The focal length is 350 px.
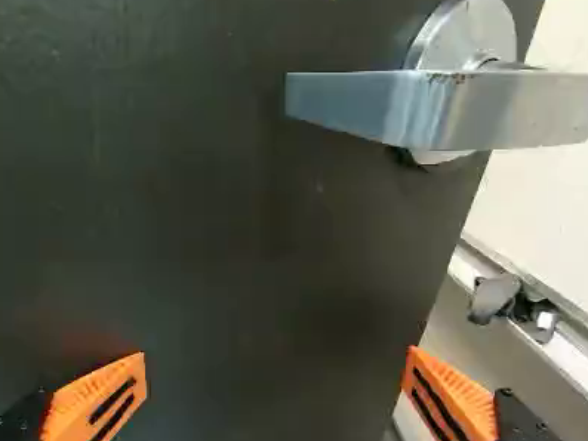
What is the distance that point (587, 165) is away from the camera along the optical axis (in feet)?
1.917

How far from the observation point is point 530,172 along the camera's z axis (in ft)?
2.217

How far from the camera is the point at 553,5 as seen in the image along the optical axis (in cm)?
66.7

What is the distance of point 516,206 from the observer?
0.695 metres

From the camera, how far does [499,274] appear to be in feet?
2.265

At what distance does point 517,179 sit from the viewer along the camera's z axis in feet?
2.295

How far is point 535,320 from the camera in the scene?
0.608m

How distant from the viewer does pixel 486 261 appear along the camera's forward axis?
0.733 metres
